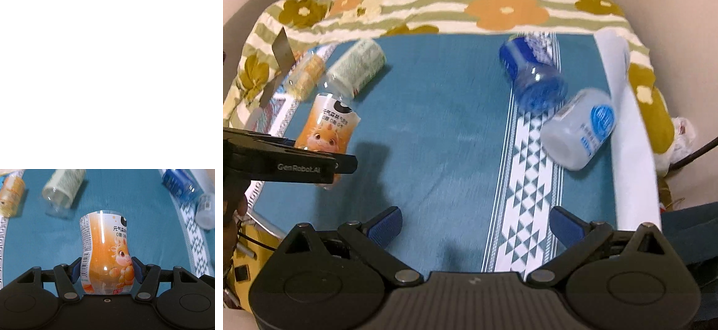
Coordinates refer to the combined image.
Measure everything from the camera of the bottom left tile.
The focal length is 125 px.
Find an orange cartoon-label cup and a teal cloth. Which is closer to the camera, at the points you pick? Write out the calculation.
Orange cartoon-label cup: pixel (105, 249), depth ≈ 11.5 cm
Teal cloth: pixel (126, 186), depth ≈ 26.8 cm
Comparison: 11.5 < 26.8
Answer: orange cartoon-label cup
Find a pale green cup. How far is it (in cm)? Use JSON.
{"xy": [65, 184], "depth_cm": 19.2}
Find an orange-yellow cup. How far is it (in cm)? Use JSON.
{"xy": [10, 194], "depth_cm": 18.9}
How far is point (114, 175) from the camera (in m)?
0.278
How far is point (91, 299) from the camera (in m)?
0.059
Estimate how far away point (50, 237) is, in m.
0.217
